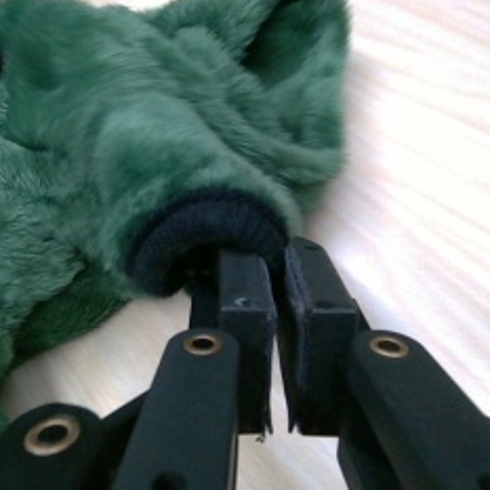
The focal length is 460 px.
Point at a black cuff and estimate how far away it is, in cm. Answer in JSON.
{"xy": [215, 219], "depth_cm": 9.3}
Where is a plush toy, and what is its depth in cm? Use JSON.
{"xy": [139, 154], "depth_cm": 9.6}
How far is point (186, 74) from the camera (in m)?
0.145
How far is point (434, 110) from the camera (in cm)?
20.8
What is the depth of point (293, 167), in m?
0.165
